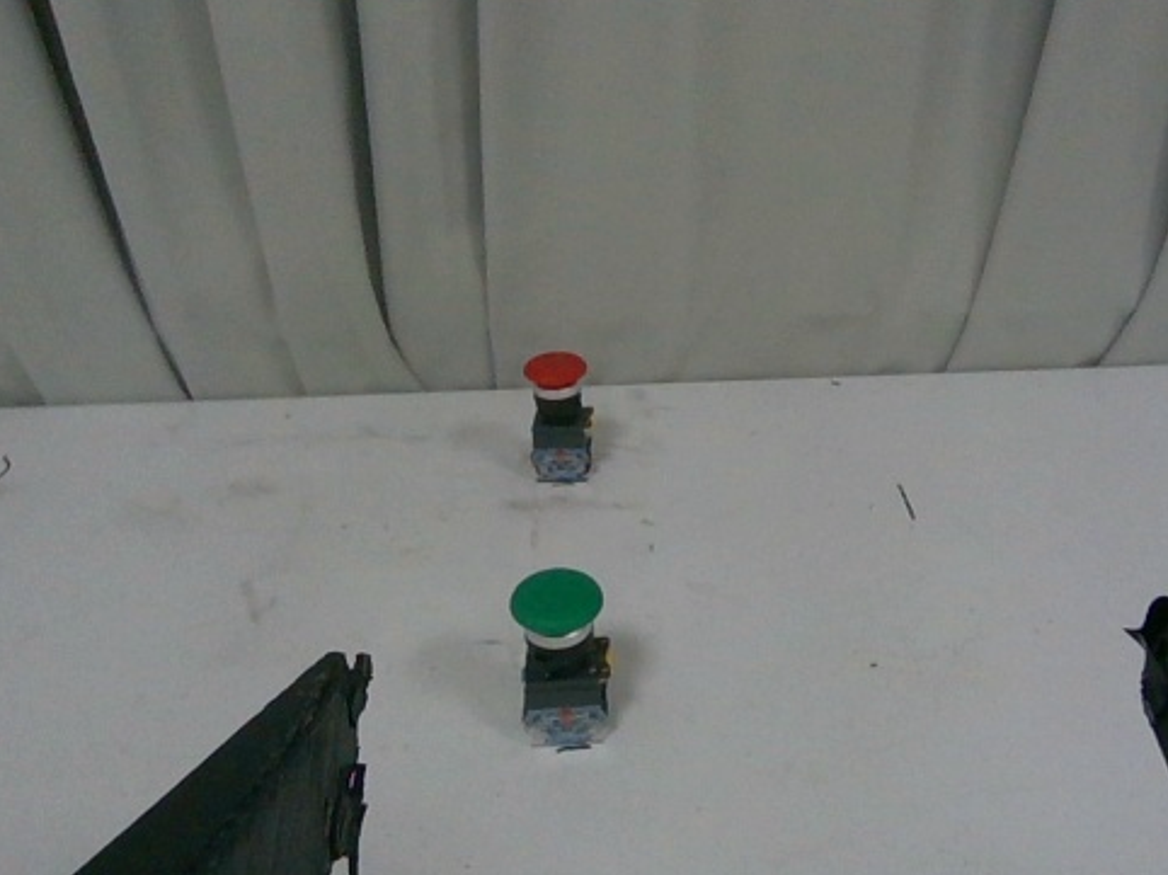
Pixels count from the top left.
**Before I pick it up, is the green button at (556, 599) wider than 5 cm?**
No

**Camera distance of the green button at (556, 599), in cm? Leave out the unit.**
39.9

